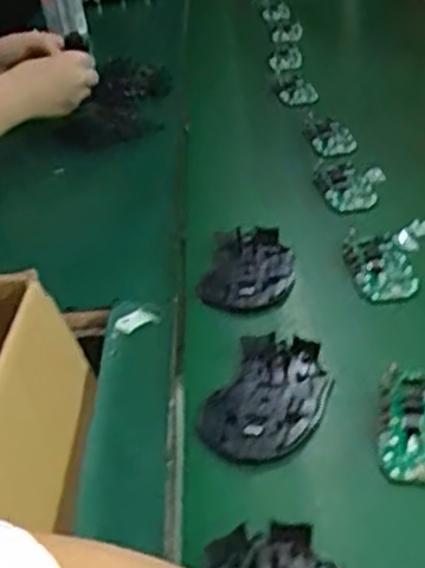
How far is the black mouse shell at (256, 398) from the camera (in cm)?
55.8
